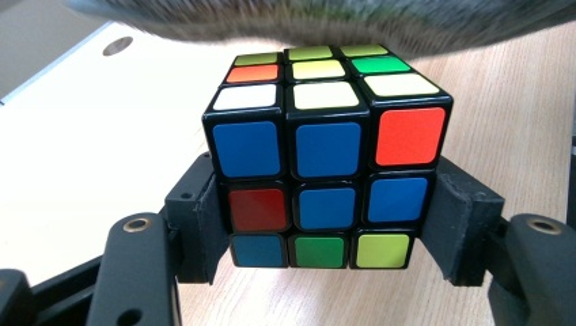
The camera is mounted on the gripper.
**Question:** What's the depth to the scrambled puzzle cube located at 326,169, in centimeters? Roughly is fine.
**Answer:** 8 centimeters.

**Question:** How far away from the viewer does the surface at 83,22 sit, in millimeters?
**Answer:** 1352 millimeters.

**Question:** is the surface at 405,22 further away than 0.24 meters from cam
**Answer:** No.

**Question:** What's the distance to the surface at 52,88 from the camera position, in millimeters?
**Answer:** 392 millimeters.

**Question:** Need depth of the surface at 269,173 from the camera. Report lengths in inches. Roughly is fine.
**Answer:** 3 inches.

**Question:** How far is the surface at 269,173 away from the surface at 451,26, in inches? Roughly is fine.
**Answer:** 3 inches.

